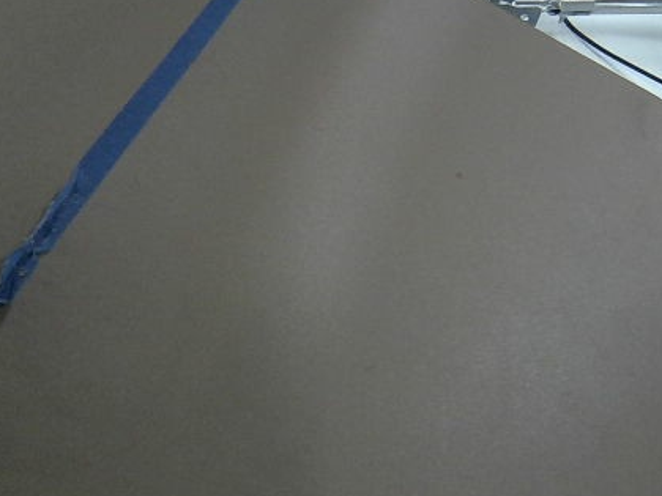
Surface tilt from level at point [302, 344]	0°
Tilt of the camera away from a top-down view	35°
